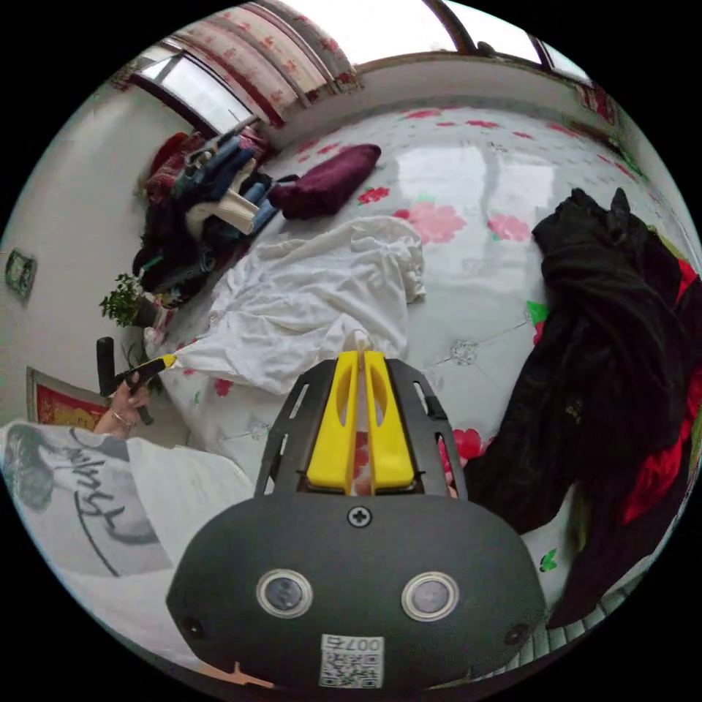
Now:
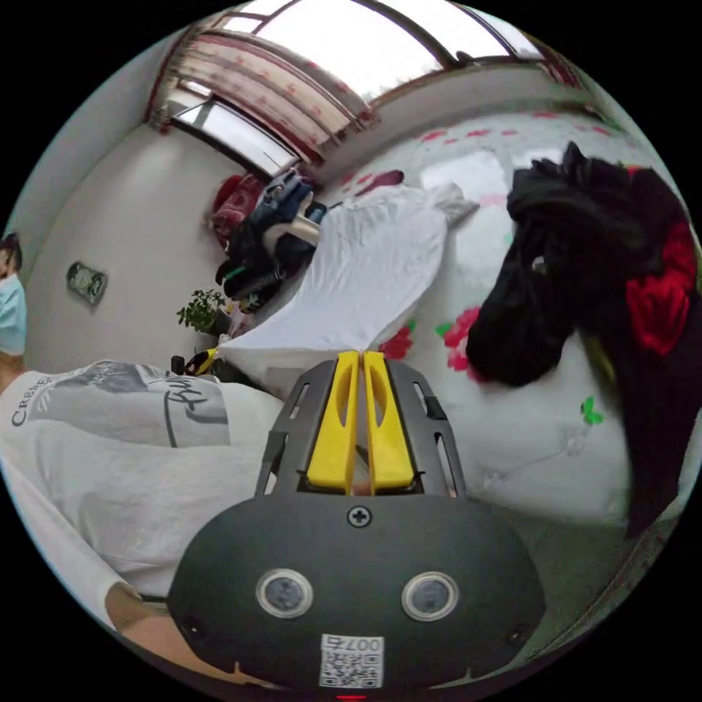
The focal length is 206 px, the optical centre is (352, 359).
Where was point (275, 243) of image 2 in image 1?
[200, 227]
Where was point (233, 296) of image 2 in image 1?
[153, 289]
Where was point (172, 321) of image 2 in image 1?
[96, 315]
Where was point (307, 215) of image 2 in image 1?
[242, 191]
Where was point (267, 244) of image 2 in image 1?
[190, 228]
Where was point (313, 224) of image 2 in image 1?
[248, 205]
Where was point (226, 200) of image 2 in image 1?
[164, 163]
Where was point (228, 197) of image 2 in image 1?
[167, 159]
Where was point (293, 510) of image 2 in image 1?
on the gripper
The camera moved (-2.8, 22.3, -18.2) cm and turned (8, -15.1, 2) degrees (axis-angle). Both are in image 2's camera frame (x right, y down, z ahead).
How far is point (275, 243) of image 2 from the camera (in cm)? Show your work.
In image 1: (200, 227)
Lens distortion: too large to triangulate
Depth ≈ 104.8 cm
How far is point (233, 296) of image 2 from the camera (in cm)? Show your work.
In image 1: (153, 289)
Lens distortion: too large to triangulate
Depth ≈ 124.6 cm
